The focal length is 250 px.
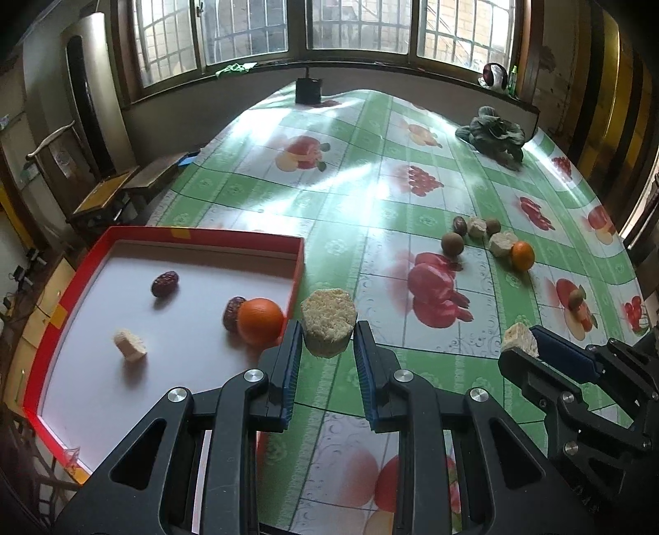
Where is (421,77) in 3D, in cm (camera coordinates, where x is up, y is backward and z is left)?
(97.5, -95.5, -48.3)

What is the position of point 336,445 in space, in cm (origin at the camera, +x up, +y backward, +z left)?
(-11.8, -14.0, -0.7)

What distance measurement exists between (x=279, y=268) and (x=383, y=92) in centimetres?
127.4

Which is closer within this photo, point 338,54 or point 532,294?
point 532,294

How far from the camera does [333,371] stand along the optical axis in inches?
6.94

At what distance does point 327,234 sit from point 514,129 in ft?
1.879

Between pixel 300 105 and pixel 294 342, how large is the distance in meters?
0.513

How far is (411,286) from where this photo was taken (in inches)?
8.87

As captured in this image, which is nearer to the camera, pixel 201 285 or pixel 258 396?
pixel 258 396

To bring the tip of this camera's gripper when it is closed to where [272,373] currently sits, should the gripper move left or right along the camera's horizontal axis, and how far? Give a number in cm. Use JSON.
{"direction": "left", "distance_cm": 1.9}

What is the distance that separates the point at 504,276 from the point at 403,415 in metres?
0.241

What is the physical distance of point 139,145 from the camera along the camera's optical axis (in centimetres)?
134.7

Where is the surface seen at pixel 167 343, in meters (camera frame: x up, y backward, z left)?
(-0.062, -0.175, 0.132)

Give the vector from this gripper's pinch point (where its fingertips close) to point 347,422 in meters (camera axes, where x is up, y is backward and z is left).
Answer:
(-0.070, -0.020, -0.014)

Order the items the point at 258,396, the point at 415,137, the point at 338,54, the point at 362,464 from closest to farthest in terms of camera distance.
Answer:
the point at 258,396 < the point at 362,464 < the point at 415,137 < the point at 338,54

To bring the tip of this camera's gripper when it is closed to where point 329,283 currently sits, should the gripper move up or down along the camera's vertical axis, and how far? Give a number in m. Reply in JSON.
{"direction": "up", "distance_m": 0.022}

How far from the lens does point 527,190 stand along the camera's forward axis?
14.29 inches

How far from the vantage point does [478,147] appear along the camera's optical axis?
17.86 inches

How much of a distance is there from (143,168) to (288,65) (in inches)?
39.22

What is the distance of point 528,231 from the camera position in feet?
0.923

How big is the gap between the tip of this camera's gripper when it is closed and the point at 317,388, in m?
0.063

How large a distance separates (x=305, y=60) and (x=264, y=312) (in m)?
1.441

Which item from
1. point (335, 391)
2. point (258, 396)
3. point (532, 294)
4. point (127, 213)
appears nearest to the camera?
point (258, 396)

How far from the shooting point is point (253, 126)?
1.272ft

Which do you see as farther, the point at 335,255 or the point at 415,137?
the point at 415,137

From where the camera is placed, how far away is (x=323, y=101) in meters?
0.478

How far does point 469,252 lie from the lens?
254 millimetres
